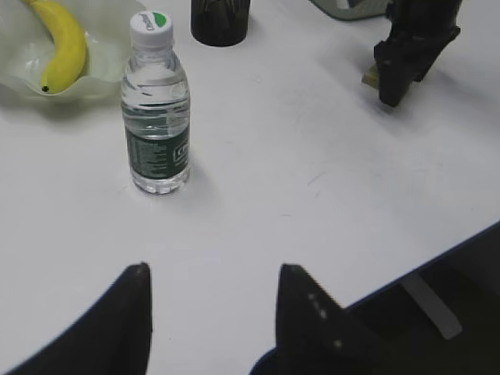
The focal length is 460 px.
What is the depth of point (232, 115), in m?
0.521
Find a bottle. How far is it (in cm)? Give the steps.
Pixel: (157, 98)
Opposite edges: (121, 102), (189, 102)
Apparent size = 189 - 121 = 68 px
Actual size ≈ 5.5 cm
Depth = focal length · actual size / apparent size = 460 · 5.5 / 68 = 37.2 cm
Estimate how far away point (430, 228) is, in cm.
42.9
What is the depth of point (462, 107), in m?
0.542
